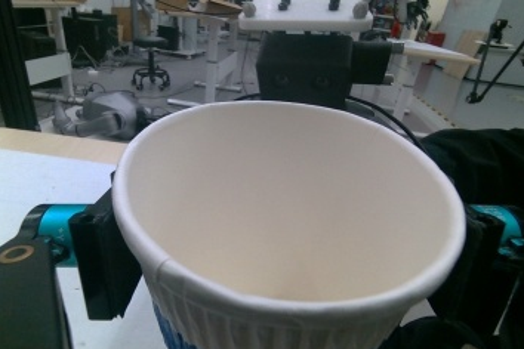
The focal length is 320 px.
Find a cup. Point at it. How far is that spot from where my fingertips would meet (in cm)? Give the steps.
Where the fingertips would meet: at (267, 198), depth ≈ 11.4 cm
Cup: at (244, 184), depth ≈ 10.3 cm
Forward = object depth - fingertip depth = 10.3 - 11.4 = -1.1 cm
Right of the fingertips ≈ -0.8 cm
Down from the fingertips ≈ -0.5 cm
Total distance = √(forward² + right² + down²) = √((-1.1)² + (-0.8)² + (-0.5)²) = 1.4 cm
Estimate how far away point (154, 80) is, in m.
3.137
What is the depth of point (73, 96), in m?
2.450
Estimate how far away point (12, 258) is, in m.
0.061
